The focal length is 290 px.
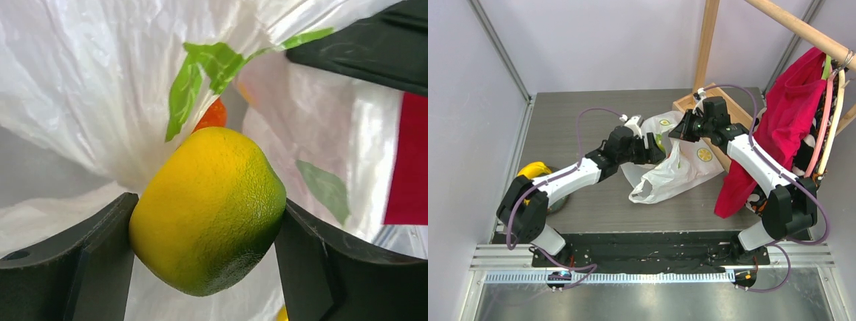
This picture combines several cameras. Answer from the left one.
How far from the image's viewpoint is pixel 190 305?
302mm

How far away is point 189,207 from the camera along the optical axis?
105 mm

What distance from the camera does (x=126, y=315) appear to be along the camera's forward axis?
0.261 meters

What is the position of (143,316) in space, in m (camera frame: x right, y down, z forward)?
(-0.068, 0.149, 0.270)

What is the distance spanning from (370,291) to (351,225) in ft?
0.325

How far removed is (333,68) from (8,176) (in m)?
0.234

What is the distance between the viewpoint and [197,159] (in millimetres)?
111

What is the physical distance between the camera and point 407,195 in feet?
1.140

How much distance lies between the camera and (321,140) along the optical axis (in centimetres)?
15.4

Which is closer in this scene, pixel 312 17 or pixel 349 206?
pixel 312 17

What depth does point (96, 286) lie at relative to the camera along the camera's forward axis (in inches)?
3.40

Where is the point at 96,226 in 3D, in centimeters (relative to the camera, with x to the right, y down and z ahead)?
(-4.0, 2.2, 9.7)

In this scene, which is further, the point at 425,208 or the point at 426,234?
the point at 426,234

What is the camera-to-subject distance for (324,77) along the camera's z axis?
0.136 metres

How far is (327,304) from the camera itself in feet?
0.248

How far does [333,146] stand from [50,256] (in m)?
0.131

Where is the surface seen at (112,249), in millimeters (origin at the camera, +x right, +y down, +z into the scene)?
(-35, 31, 100)

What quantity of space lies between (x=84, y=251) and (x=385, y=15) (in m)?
0.135

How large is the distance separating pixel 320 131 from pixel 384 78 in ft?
0.133

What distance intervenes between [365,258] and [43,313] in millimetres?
73

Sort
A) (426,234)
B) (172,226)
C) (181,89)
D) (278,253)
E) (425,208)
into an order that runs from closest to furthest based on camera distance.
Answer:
1. (181,89)
2. (172,226)
3. (278,253)
4. (425,208)
5. (426,234)

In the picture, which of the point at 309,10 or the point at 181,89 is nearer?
the point at 181,89

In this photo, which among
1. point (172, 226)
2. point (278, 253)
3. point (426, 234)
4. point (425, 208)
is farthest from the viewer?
point (426, 234)
